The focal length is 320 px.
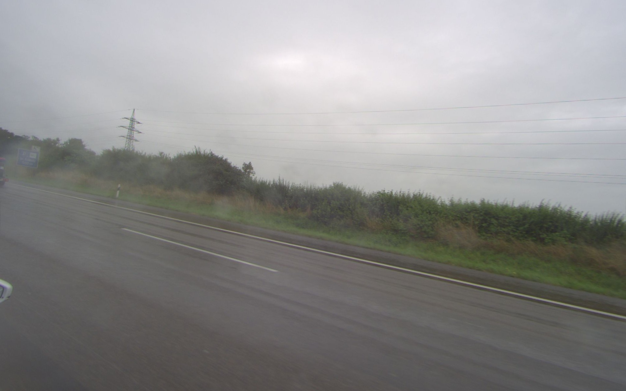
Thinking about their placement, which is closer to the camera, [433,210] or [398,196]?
[433,210]

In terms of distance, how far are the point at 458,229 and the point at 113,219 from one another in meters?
15.2

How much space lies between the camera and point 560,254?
1326cm

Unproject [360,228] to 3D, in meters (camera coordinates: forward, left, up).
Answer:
(17.69, -2.55, -1.30)

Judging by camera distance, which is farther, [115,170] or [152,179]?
[115,170]

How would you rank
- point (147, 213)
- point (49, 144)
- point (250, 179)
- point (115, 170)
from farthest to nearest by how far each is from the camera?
point (49, 144) > point (115, 170) > point (250, 179) > point (147, 213)

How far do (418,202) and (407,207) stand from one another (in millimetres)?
700

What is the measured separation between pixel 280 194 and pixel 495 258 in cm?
1383

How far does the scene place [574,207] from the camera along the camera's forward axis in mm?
14791

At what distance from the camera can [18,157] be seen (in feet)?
127

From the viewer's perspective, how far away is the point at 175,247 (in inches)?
307

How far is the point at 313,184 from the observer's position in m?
22.3

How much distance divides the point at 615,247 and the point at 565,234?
64.7 inches

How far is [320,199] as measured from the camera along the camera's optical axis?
20.6m

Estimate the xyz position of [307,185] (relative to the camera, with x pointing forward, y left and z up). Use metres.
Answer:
(22.62, 0.46, 1.28)

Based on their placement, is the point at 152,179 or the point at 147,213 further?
the point at 152,179

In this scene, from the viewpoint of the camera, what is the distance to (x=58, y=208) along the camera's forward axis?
41590 millimetres

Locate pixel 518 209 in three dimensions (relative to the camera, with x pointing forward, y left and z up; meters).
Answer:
(15.58, -9.89, -0.22)

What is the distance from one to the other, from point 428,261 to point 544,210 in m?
6.94

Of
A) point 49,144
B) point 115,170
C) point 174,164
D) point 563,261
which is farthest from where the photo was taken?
point 49,144

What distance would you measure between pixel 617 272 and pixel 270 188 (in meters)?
18.6

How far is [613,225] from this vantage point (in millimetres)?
13569

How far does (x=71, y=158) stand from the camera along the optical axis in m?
39.7
